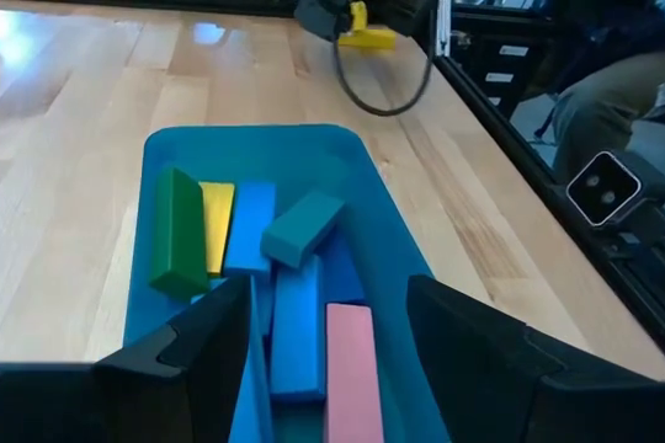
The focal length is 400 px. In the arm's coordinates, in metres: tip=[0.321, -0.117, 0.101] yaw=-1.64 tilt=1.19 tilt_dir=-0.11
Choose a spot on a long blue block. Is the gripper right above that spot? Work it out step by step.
Long blue block: at (297, 374)
Where the gripper would land: (281, 442)
Error right in the picture ≈ 0.004 m
Error up in the picture ≈ 0.018 m
Picture right, in the arm's axes = (cos(yaw), sin(yaw)) = (cos(-1.64), sin(-1.64)) = (-0.069, -0.998)
Picture up, in the arm's axes = (-sin(yaw), cos(yaw)) = (0.998, -0.069)
Move = error right × picture right + error up × picture up = 0.004 × (-0.069, -0.998) + 0.018 × (0.998, -0.069) = (0.018, -0.005) m
Goal = tip + move = (0.321, -0.117) + (0.018, -0.005) = (0.339, -0.122) m
Length of the move = √(0.018² + (-0.005)²) = 0.019 m
Lined up (within 0.02 m)? 0.019 < 0.02, so yes
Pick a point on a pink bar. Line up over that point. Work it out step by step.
Pink bar: at (355, 425)
Where the gripper would land: (281, 442)
Error right in the picture ≈ 0.029 m
Error up in the picture ≈ -0.001 m
Picture right, in the arm's axes = (cos(yaw), sin(yaw)) = (cos(-1.64), sin(-1.64)) = (-0.069, -0.998)
Picture up, in the arm's axes = (-sin(yaw), cos(yaw)) = (0.998, -0.069)
Move = error right × picture right + error up × picture up = 0.029 × (-0.069, -0.998) + (-0.001) × (0.998, -0.069) = (-0.003, -0.029) m
Goal = tip + move = (0.321, -0.117) + (-0.003, -0.029) = (0.318, -0.146) m
Length of the move = √((-0.003)² + (-0.029)²) = 0.029 m
Lined up before the move (within 0.02 m)? 0.029 ≥ 0.02, so no
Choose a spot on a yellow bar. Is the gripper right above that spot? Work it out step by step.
Yellow bar: at (218, 191)
Where the gripper would land: (281, 442)
Error right in the picture ≈ -0.042 m
Error up in the picture ≈ 0.117 m
Picture right, in the arm's axes = (cos(yaw), sin(yaw)) = (cos(-1.64), sin(-1.64)) = (-0.069, -0.998)
Picture up, in the arm's axes = (-sin(yaw), cos(yaw)) = (0.998, -0.069)
Move = error right × picture right + error up × picture up = -0.042 × (-0.069, -0.998) + 0.117 × (0.998, -0.069) = (0.120, 0.034) m
Goal = tip + move = (0.321, -0.117) + (0.120, 0.034) = (0.441, -0.083) m
Length of the move = √(0.120² + 0.034²) = 0.125 m
Lined up (within 0.02 m)? 0.125 ≥ 0.02, so no
